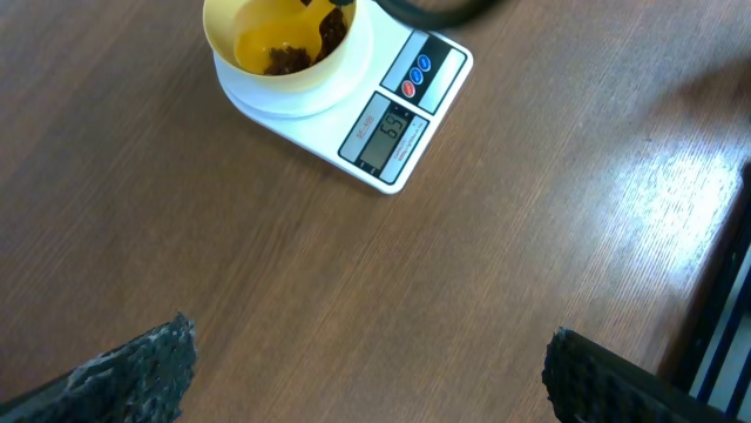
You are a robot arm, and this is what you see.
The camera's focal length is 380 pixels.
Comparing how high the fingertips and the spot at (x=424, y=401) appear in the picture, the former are higher.
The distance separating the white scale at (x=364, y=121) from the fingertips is 26.1 centimetres.
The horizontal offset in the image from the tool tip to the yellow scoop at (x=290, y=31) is 7.2 centimetres left.
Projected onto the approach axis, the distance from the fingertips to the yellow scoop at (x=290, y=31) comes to 28.5 centimetres.
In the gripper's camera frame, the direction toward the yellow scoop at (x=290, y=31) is up.
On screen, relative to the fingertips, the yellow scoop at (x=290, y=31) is higher.
